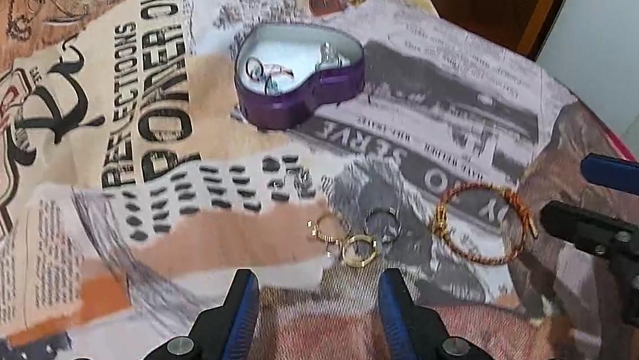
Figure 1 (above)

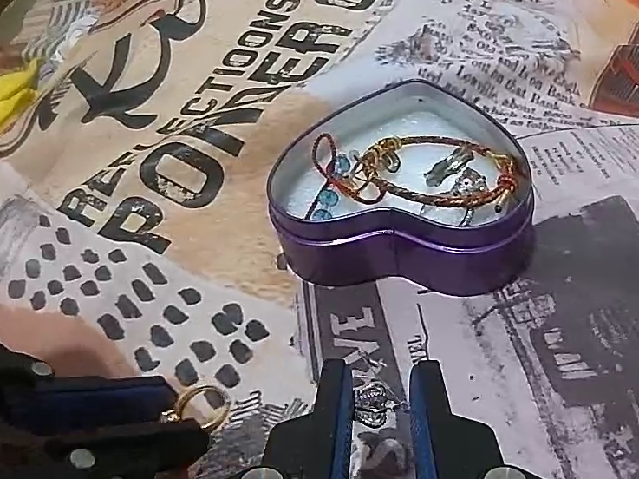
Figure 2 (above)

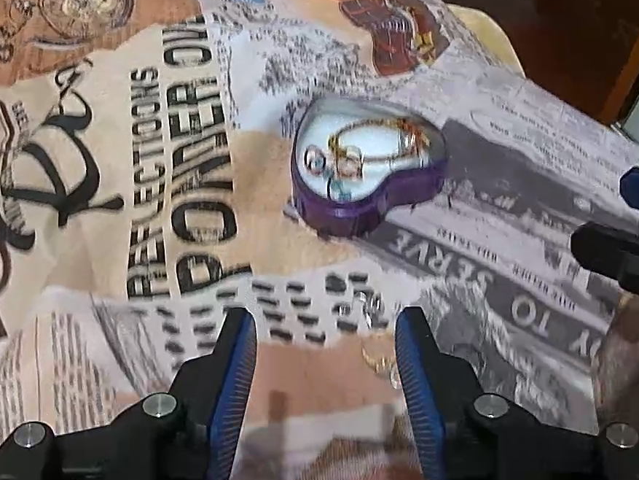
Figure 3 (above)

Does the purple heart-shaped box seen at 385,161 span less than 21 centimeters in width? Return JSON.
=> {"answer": true}
